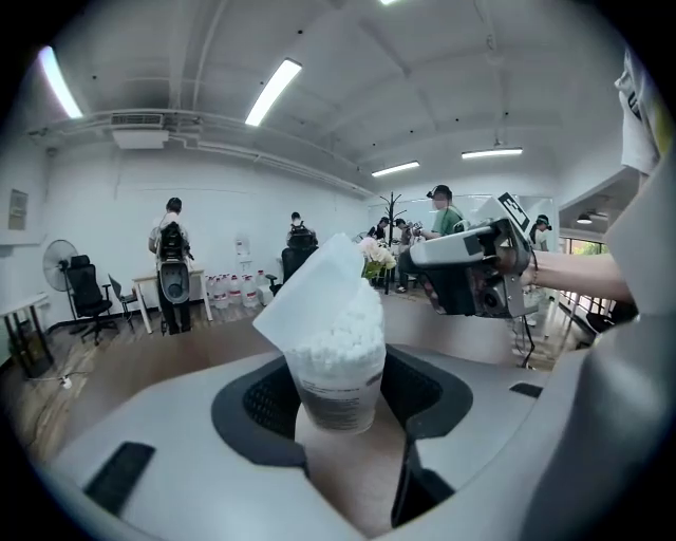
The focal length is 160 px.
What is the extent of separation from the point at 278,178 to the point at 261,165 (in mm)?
452

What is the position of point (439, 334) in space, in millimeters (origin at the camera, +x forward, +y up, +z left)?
(436, -207, -317)

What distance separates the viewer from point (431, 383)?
67 millimetres

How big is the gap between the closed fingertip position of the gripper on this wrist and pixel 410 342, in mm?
390

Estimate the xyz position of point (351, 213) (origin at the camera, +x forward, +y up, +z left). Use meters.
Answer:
(4.813, 1.722, -0.364)

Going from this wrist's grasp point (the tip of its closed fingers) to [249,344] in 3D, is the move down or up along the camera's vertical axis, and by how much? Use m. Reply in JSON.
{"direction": "down", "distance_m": 0.163}

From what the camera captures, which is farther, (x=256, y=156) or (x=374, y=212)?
(x=374, y=212)

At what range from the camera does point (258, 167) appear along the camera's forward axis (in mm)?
2756

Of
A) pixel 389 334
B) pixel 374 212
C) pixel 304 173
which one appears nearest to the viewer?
pixel 389 334

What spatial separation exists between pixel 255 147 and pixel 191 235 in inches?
82.49

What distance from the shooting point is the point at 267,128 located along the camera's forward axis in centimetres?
192.5

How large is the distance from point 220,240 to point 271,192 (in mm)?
1436

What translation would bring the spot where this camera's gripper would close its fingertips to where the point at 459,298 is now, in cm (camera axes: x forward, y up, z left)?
(5.2, 1.8, -13.5)

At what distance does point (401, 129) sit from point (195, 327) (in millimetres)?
5268

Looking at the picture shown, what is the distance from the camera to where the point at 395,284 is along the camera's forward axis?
12.845 ft

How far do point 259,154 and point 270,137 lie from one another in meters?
0.849

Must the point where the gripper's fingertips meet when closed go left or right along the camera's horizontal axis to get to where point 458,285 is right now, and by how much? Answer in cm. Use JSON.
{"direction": "right", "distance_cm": 13.1}

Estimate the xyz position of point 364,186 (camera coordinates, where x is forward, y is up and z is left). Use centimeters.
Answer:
(501.1, 279.7, -85.8)

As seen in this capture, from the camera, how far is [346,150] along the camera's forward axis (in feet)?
12.598

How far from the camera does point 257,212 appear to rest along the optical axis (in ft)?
9.473

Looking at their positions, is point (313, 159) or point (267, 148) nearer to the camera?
point (267, 148)

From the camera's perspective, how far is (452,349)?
356 mm

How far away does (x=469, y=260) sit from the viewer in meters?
0.126

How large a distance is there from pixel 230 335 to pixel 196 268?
6.939 ft

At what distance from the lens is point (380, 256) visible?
49.4 centimetres

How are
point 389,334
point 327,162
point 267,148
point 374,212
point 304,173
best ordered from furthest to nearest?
point 374,212 > point 327,162 > point 304,173 > point 267,148 > point 389,334
